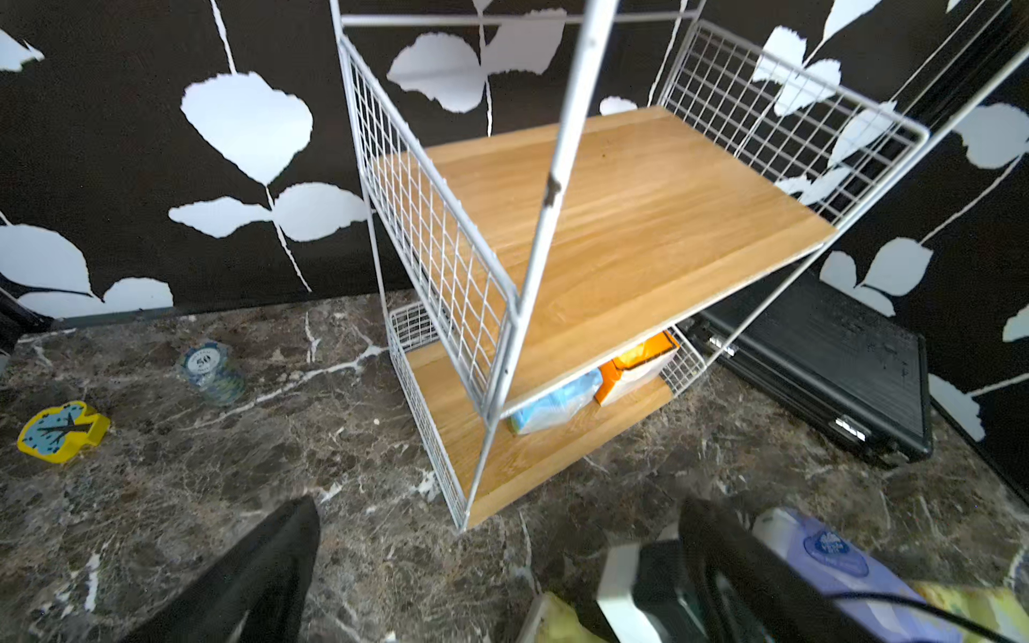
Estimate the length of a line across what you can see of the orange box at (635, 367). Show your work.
True size ≈ 9.6 cm
Opposite edges: (600, 388), (677, 343)
Size in the image = √((677 - 600)² + (388 - 343)²) = 89 px
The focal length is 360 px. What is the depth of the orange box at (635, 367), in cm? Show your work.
Distance from the camera = focal length · true size / size in the image = 360 · 9.6 / 89 = 38.8 cm
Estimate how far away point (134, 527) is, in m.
0.31
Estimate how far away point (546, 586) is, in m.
0.33
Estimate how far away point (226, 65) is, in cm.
29.6
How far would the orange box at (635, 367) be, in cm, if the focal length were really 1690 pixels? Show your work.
Distance from the camera = focal length · true size / size in the image = 1690 · 9.6 / 89 = 182.3 cm
